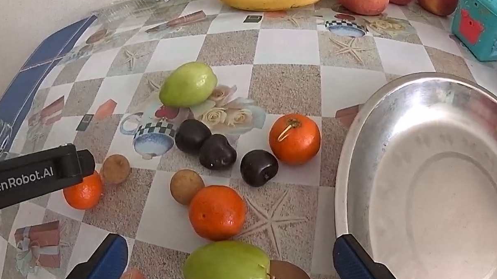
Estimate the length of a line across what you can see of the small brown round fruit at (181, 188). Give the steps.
Real size: about 2.4 cm
Edge pixels: (173, 198), (196, 172)
Size in the image = sqrt((196 - 173)^2 + (198 - 172)^2) = 35 px
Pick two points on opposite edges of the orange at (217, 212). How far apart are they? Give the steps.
Real size: about 3.7 cm
Edge pixels: (188, 212), (246, 212)
Size in the image = 246 - 188 = 58 px
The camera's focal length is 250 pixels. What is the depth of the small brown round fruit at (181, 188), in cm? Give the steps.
Distance from the camera = focal length * real size / size in the image = 250 * 2.4 / 35 = 17.1 cm
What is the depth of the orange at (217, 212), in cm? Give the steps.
Distance from the camera = focal length * real size / size in the image = 250 * 3.7 / 58 = 15.9 cm
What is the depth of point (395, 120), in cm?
16.6
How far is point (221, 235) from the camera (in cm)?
15.4
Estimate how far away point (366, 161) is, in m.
0.157
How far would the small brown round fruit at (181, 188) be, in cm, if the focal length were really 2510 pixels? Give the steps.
Distance from the camera = focal length * real size / size in the image = 2510 * 2.4 / 35 = 172.1 cm
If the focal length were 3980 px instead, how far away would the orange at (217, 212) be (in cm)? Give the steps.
Distance from the camera = focal length * real size / size in the image = 3980 * 3.7 / 58 = 253.9 cm
